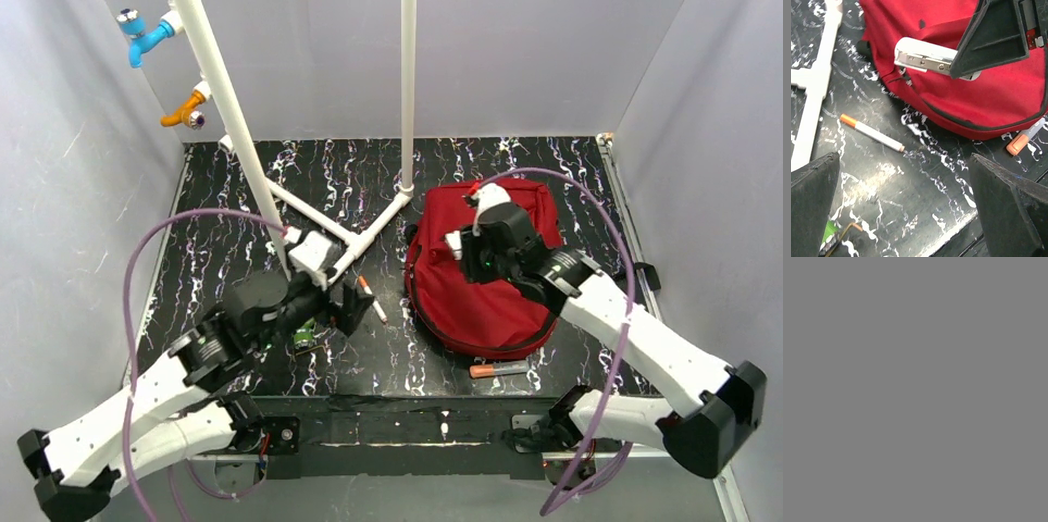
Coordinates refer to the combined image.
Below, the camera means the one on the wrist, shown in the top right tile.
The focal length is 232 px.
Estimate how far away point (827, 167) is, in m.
0.126
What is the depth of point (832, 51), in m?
0.446
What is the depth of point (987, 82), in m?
0.403
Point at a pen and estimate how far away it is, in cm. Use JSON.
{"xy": [872, 133], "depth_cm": 40.0}
